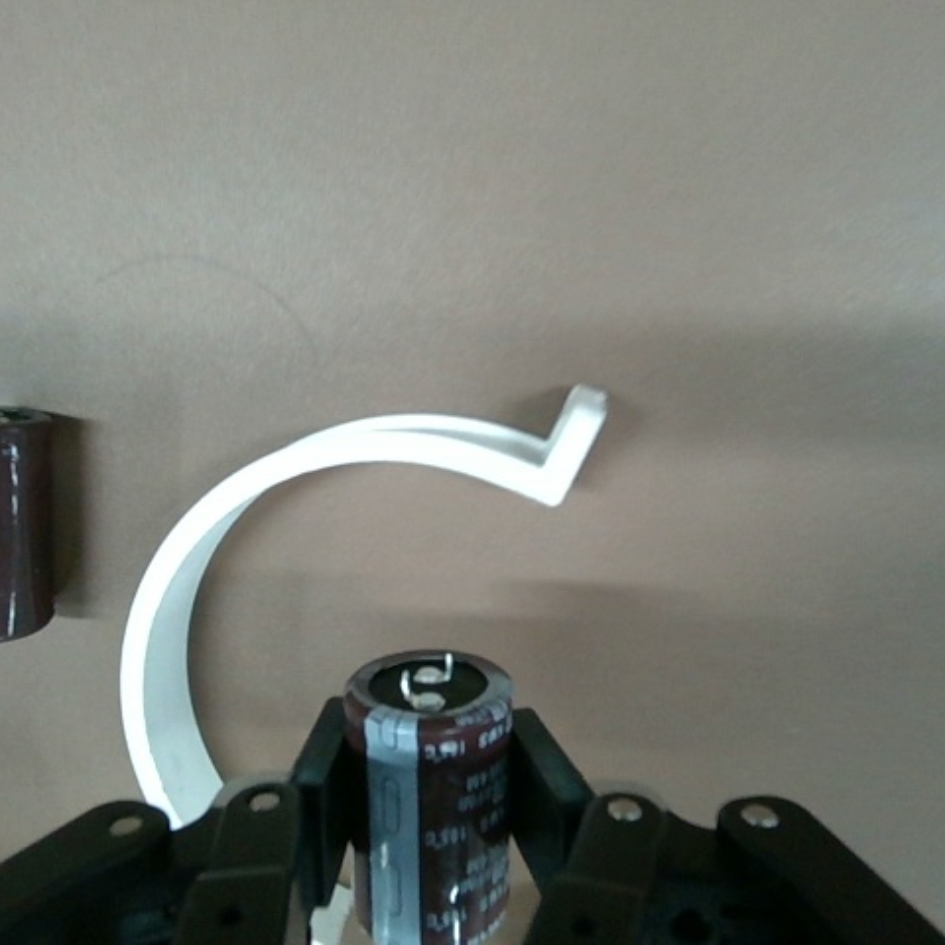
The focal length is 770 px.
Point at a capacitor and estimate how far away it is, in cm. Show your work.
Pixel: (432, 790)
Edges: (367, 797), (506, 797)
Size in the image = 506 - 367 = 139 px
True size: about 2.4 cm
Distance = focal length * true size / size in the image = 770 * 2.4 / 139 = 13.3 cm
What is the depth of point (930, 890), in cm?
22.2
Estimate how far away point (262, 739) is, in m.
0.23
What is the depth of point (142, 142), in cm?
20.1
